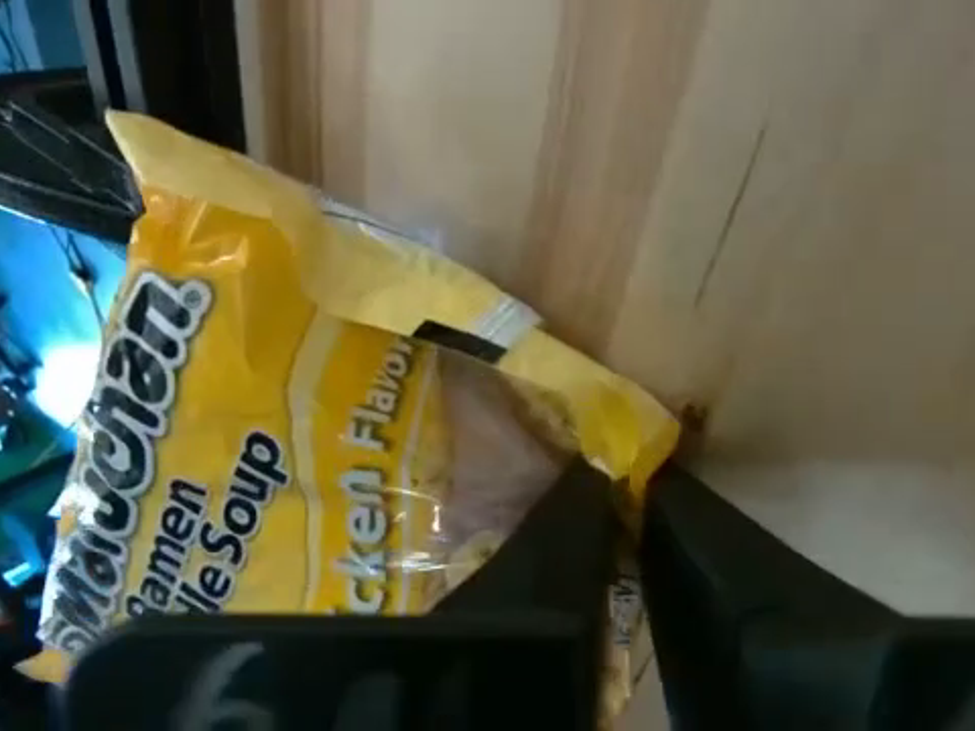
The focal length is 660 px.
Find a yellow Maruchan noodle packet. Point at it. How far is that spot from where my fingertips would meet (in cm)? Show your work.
Where the fingertips would meet: pixel (630, 486), depth ~ 11.0 cm
Yellow Maruchan noodle packet: pixel (263, 429), depth ~ 10.1 cm
Ahead = object depth - fingertip depth = 10.1 - 11.0 = -0.9 cm
Right of the fingertips ~ -5.7 cm
Down from the fingertips ~ -1.0 cm
Distance = sqrt(ahead**2 + right**2 + down**2) = sqrt((-0.9)**2 + (-5.7)**2 + (-1.0)**2) = 5.9 cm
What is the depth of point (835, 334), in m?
0.082
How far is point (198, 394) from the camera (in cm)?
9.9
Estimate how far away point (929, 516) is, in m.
0.085
